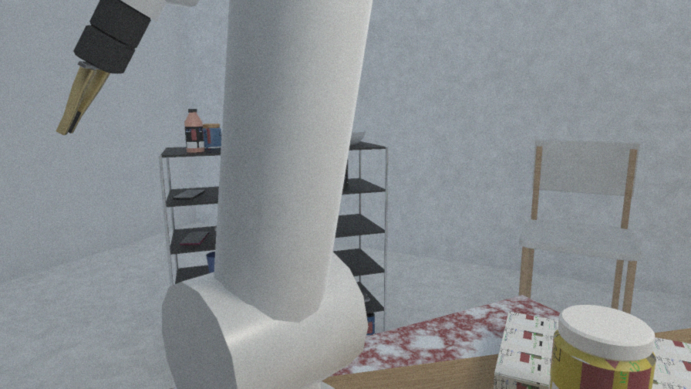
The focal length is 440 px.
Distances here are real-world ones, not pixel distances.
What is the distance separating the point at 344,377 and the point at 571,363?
0.24 m

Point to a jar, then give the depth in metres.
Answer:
(601, 350), 0.316 metres

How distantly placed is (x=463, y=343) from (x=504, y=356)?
0.10 metres

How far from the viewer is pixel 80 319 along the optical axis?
2163mm

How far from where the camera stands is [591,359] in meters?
0.32

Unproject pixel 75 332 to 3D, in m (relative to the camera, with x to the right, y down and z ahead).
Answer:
(-1.248, 0.636, 2.037)

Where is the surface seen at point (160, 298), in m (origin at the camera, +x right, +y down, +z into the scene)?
(-1.006, 0.563, 2.393)

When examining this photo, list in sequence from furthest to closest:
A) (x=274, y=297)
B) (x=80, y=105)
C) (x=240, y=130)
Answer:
1. (x=80, y=105)
2. (x=274, y=297)
3. (x=240, y=130)

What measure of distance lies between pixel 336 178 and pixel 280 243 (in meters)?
0.05

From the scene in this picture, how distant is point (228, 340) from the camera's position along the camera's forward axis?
0.27 metres

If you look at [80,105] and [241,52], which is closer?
[241,52]

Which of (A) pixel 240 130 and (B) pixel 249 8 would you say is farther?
(A) pixel 240 130

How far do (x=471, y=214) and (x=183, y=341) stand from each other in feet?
8.76

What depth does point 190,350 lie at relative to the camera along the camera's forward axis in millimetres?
308

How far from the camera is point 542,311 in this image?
63.4 cm

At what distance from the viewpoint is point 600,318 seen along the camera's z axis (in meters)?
0.35

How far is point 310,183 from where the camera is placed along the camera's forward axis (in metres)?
0.27

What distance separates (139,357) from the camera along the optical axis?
182.6cm
